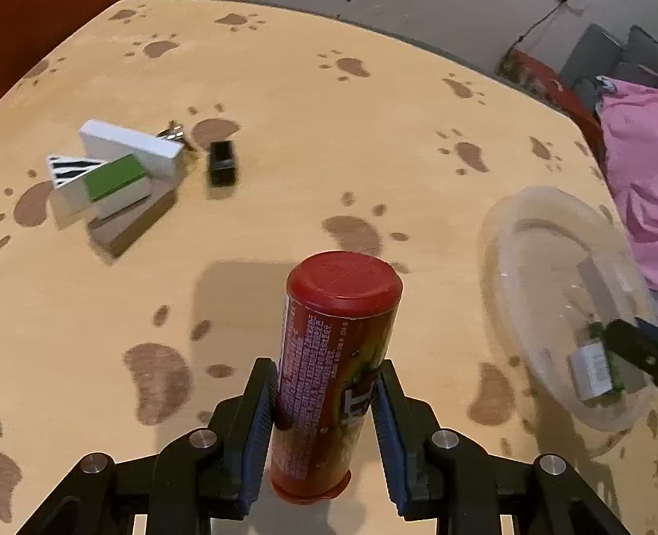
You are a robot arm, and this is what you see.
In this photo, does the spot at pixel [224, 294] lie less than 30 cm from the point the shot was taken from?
yes
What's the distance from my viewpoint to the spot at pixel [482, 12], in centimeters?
roughly 125.4 cm
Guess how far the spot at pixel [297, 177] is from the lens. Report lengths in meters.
roughly 0.267 m
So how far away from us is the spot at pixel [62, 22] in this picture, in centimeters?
roughly 30.1 cm
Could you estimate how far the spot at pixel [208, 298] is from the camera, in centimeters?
roughly 20.7 cm
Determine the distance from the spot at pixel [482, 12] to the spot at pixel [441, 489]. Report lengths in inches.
roughly 71.4 in
